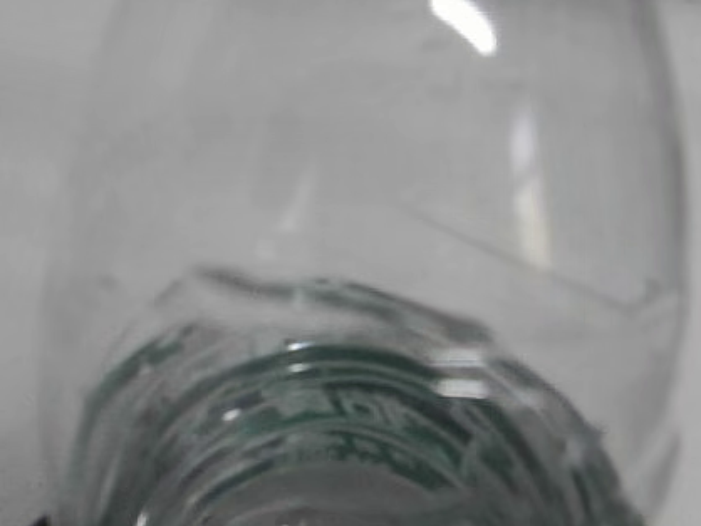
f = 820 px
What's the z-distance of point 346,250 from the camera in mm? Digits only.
261
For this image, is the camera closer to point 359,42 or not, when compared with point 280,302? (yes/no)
no
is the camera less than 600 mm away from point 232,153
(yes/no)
yes
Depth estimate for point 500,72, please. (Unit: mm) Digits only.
375
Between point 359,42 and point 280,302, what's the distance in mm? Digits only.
189
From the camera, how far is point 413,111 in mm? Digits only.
342
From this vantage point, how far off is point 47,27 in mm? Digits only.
393
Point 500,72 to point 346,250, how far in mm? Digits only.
156
